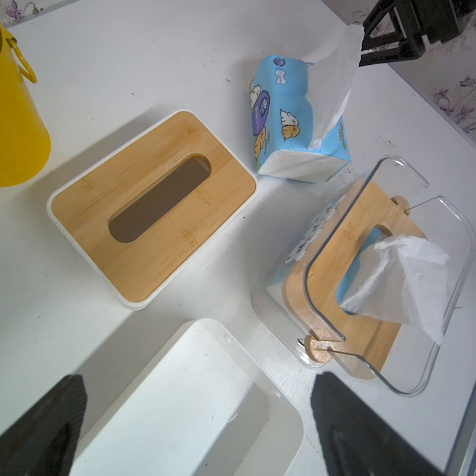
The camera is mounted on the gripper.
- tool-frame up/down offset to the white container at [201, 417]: 0.17 meters down
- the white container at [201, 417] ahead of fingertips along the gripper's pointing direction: 0.09 meters
